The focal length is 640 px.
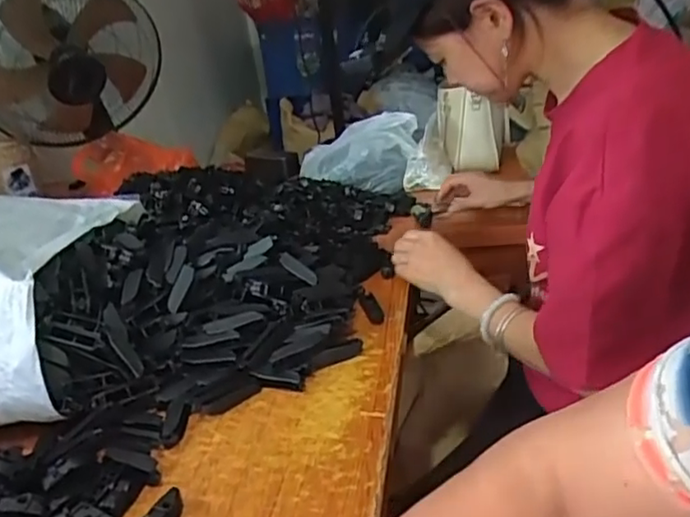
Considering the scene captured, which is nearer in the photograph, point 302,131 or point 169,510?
point 169,510

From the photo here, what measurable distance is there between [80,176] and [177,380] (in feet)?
3.006

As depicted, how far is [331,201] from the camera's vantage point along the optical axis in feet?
3.735

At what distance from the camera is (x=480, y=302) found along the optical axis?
74.2 centimetres

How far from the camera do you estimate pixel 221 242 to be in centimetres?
81.1

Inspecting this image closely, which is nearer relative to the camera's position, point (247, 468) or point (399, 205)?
point (247, 468)

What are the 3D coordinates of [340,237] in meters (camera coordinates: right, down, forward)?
(-0.006, -0.033, 0.999)

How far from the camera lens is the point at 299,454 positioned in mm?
592

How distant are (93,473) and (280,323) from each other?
0.810ft

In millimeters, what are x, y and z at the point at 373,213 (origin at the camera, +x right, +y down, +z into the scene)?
(50, -78, 1104)

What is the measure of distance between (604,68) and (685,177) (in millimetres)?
124

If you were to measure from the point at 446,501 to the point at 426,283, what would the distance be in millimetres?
480

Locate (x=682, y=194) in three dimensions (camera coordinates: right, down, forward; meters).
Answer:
(0.300, -0.057, 0.562)

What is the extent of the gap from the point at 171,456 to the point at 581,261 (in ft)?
1.385

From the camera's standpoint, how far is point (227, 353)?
2.320 ft

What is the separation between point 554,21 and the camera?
0.645m

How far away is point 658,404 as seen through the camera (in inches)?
11.09

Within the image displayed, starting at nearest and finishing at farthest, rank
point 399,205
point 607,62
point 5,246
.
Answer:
point 607,62 < point 5,246 < point 399,205

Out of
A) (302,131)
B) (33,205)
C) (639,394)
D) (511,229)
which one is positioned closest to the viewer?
(639,394)

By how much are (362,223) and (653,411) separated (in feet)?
2.624

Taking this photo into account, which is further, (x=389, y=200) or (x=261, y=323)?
(x=389, y=200)

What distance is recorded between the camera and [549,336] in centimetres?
61.4

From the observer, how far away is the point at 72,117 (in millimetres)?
1544
